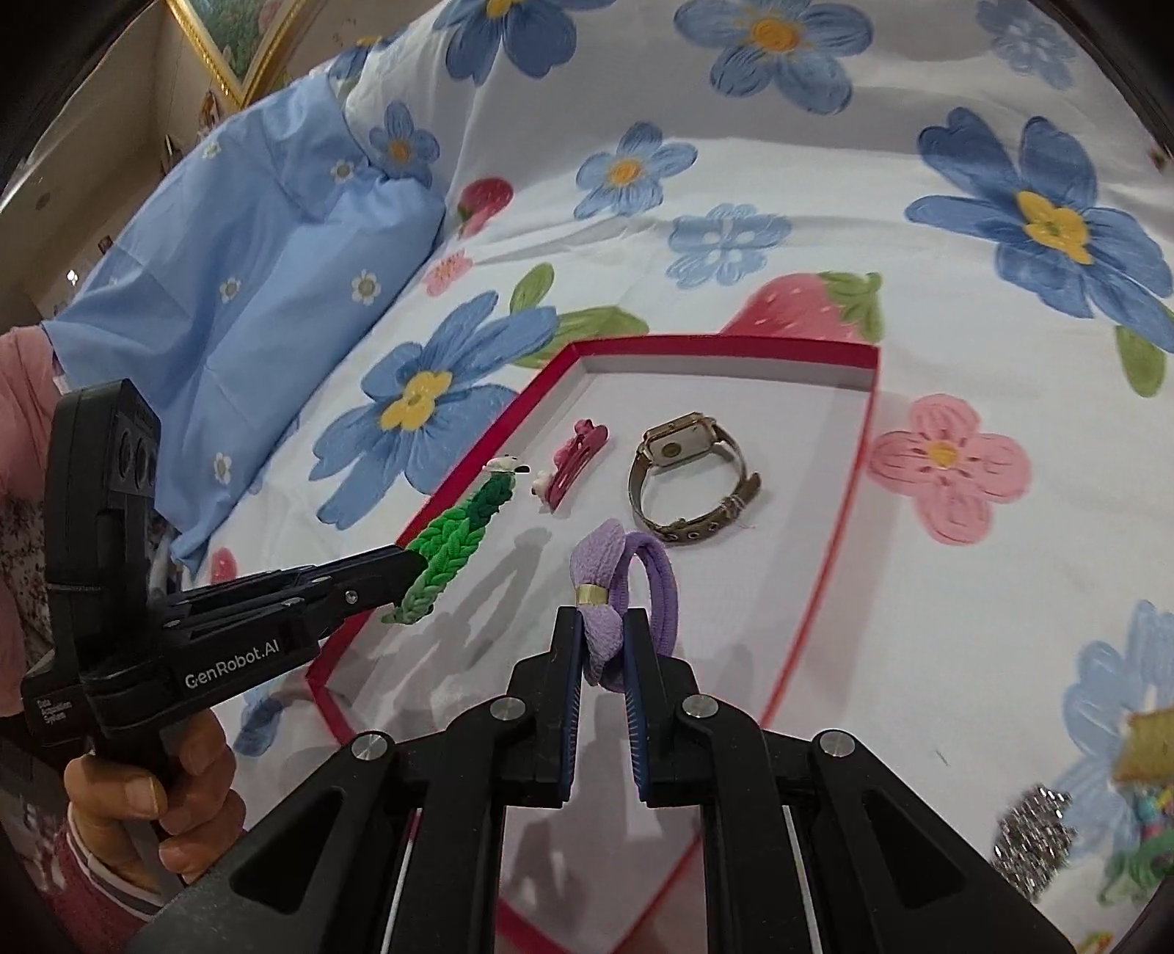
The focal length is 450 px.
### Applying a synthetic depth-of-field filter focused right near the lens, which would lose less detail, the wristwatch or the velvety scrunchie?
the velvety scrunchie

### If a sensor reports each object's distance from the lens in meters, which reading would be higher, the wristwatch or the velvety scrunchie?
the wristwatch

